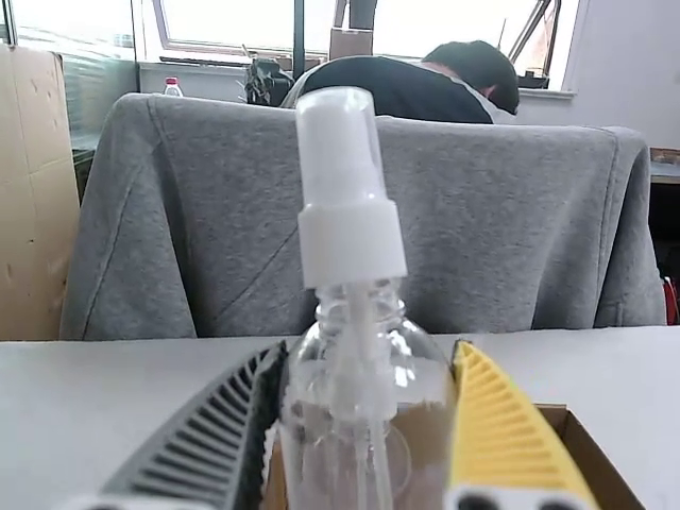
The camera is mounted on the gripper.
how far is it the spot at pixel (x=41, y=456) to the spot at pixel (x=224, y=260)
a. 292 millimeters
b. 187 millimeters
b.
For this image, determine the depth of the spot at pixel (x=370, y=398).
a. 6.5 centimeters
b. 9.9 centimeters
b.
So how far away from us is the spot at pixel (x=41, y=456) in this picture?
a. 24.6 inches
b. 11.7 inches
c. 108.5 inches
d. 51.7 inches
b.
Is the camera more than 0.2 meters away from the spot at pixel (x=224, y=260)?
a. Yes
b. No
a.
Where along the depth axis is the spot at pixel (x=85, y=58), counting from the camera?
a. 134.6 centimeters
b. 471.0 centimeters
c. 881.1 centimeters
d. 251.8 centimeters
a.
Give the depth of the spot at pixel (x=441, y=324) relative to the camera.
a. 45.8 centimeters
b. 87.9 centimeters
a.
